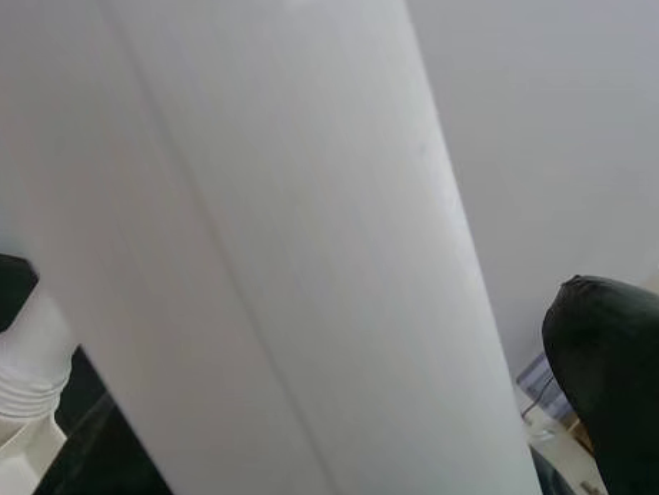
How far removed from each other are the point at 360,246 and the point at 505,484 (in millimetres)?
29

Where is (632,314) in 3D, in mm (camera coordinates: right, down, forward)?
(39, 9, 73)

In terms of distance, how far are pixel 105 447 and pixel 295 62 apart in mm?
45

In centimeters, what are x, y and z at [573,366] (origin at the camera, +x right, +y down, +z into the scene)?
(3.6, 1.8, 8.3)

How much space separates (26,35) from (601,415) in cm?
7.6

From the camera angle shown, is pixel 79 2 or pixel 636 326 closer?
pixel 79 2

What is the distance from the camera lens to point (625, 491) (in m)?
0.068

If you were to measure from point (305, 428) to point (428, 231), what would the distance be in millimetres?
22

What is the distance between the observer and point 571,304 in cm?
8.7

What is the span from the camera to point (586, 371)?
3.08 inches

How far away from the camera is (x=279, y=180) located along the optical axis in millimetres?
52

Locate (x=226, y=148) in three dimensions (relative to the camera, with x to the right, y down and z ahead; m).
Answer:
(-0.009, -0.008, 0.051)

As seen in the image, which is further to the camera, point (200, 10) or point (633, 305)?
point (633, 305)

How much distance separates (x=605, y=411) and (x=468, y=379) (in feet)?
0.096

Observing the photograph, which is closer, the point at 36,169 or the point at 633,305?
the point at 36,169

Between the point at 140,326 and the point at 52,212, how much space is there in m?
0.013

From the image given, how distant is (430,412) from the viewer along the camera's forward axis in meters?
0.054

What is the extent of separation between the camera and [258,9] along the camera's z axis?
0.049 meters

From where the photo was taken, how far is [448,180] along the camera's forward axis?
0.058 meters

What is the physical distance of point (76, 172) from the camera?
0.171 ft

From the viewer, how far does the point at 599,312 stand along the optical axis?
0.079 m
